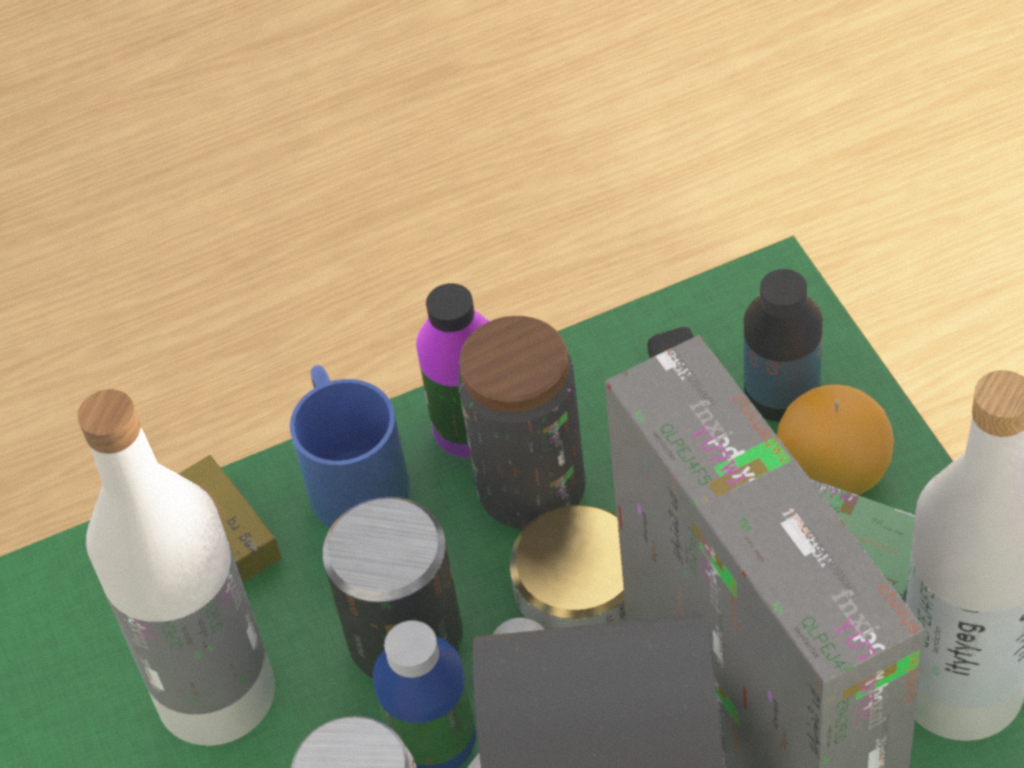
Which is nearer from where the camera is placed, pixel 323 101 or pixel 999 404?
pixel 999 404

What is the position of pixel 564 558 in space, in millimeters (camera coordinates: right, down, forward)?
(33, 110, 1416)

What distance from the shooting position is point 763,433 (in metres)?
1.16

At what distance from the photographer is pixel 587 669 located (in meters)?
1.00

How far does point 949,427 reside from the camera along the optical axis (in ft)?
7.38

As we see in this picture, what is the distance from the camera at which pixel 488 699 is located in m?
1.00

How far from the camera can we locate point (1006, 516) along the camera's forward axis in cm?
118.7

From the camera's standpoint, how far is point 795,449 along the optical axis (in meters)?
1.43

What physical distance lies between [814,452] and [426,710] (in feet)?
1.00

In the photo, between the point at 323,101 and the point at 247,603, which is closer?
the point at 247,603

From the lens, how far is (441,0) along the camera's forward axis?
2.68 m

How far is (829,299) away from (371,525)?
0.40 m

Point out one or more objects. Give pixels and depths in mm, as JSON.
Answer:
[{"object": "jar", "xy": [521, 419], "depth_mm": 1370}, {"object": "box", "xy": [757, 573], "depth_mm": 1112}]

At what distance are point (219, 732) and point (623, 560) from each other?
27.6 centimetres

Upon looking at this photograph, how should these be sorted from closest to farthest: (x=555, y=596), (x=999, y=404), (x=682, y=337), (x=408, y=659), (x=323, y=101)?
1. (x=999, y=404)
2. (x=408, y=659)
3. (x=555, y=596)
4. (x=682, y=337)
5. (x=323, y=101)

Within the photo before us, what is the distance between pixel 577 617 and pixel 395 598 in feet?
0.43

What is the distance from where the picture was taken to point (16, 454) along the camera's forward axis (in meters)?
2.33

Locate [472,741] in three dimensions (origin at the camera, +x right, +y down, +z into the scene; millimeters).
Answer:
(-24, 219, 1374)
